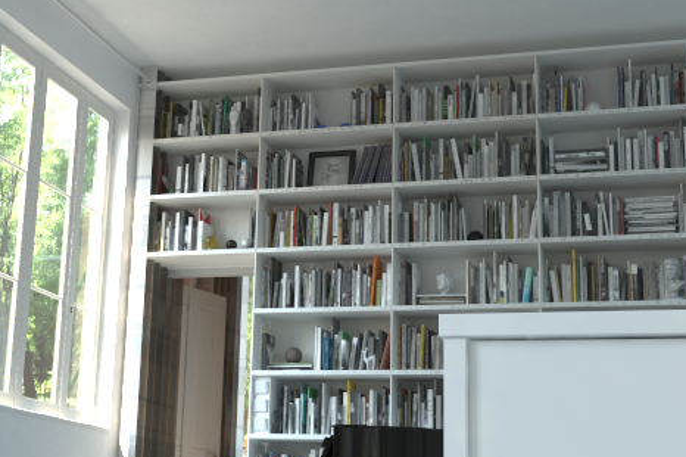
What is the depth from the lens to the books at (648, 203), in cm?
738.9
